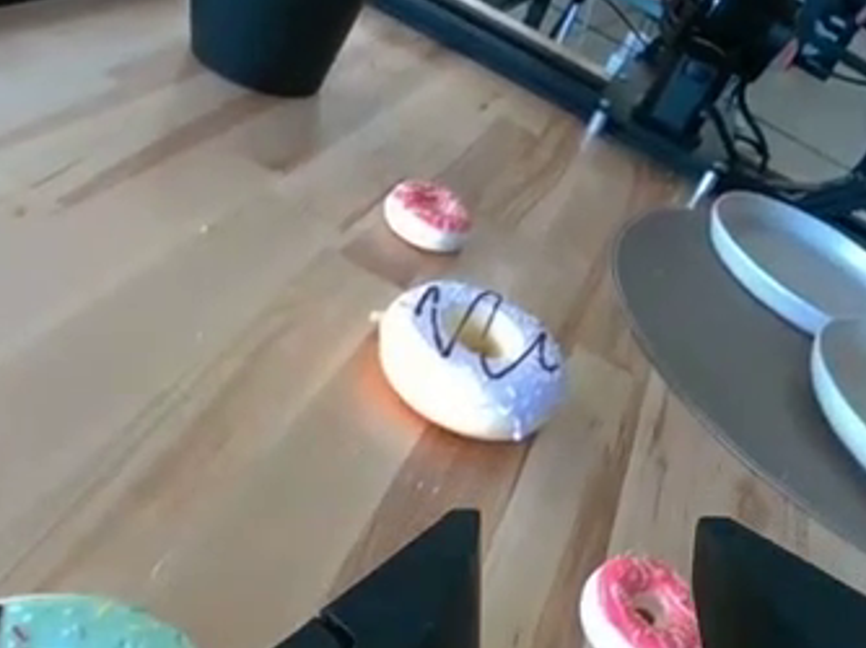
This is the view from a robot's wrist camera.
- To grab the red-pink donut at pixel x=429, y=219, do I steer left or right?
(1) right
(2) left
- (2) left
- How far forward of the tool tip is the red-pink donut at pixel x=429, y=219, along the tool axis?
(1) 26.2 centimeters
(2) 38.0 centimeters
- (2) 38.0 centimeters
